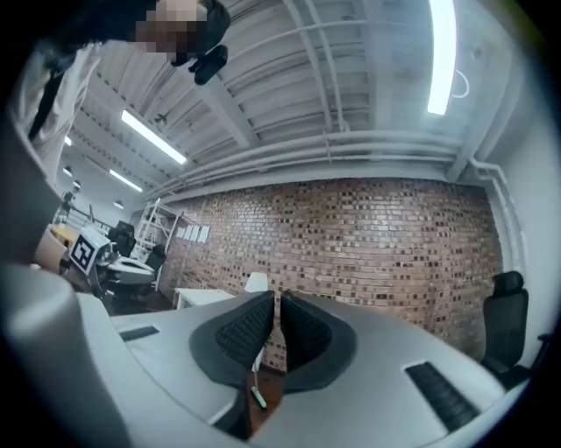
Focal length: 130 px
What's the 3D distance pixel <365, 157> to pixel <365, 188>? They're about 0.36 m apart.
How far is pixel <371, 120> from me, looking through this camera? 1.05 m, roughly.
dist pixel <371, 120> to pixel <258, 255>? Around 2.02 m.
